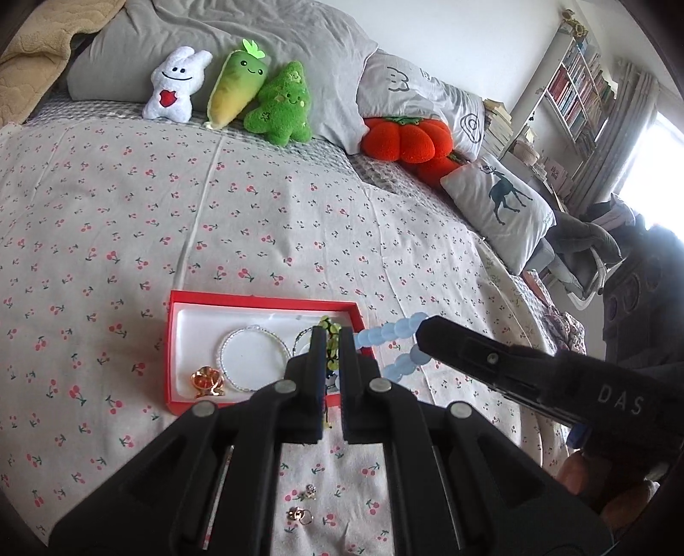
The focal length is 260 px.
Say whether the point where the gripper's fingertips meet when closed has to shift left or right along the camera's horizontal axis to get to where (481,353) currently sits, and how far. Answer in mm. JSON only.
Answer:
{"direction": "right", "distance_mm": 62}

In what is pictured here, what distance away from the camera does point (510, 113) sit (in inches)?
42.65

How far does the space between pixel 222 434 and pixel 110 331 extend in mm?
198

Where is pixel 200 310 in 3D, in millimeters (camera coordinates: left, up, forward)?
(109, -34, 200)

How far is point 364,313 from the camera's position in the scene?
0.329 m

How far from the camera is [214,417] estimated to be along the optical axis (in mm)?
62

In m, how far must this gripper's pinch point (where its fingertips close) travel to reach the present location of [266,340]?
0.109

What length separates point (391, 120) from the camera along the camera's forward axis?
75.9 centimetres

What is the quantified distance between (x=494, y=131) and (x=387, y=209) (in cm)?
95.7

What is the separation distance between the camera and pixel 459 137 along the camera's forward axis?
2.951 feet

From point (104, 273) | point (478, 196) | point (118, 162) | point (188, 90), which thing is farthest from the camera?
point (478, 196)

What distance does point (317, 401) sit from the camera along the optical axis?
0.073 m

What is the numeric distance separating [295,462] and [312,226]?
0.311 meters

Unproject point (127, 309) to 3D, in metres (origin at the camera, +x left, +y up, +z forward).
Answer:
(0.192, -0.038, 0.192)

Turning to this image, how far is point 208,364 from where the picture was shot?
0.182 metres

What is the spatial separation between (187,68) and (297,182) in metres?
0.369

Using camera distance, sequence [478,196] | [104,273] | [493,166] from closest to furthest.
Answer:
[104,273], [478,196], [493,166]

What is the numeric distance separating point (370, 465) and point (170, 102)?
2.190 ft

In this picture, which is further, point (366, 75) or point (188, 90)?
point (366, 75)

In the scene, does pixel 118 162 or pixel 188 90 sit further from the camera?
pixel 188 90

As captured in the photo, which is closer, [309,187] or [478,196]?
[309,187]

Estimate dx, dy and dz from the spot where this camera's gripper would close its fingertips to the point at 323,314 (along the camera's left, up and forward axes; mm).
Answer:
(7, -9, 127)

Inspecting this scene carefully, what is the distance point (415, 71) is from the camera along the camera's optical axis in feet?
2.518

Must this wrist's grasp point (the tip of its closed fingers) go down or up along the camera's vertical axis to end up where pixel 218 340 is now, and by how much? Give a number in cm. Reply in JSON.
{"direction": "down", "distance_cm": 2.4}

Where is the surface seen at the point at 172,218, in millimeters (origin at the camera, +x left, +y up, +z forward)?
(204, 66, 290)

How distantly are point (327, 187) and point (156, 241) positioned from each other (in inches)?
11.47

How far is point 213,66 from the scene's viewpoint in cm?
40.9
